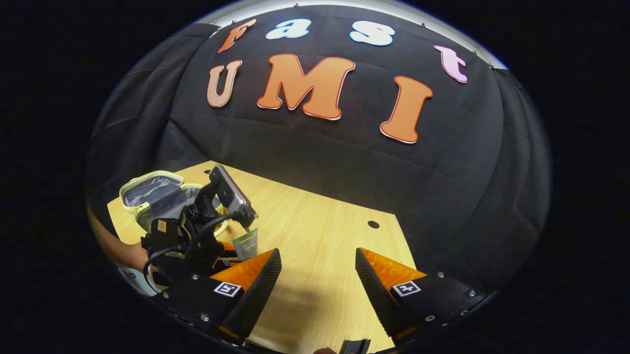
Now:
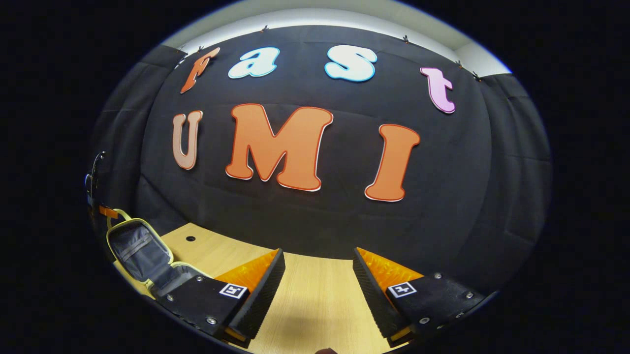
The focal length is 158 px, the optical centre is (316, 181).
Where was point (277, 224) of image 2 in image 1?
[296, 154]
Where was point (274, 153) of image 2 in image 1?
[302, 88]
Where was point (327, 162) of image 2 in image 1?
[347, 98]
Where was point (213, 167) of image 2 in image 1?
[245, 101]
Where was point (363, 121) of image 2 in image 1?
[381, 72]
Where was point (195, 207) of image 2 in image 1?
[219, 140]
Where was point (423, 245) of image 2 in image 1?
[433, 202]
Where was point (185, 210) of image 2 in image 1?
[208, 147]
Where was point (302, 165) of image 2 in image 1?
[326, 98]
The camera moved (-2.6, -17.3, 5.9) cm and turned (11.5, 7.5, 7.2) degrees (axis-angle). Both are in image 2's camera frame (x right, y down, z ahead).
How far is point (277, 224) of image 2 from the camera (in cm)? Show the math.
In image 1: (296, 154)
Lens distortion: too large to triangulate
Depth by eye: about 58.0 cm
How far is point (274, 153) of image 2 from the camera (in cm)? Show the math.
In image 1: (302, 88)
Lens distortion: too large to triangulate
Depth by eye: about 49.9 cm
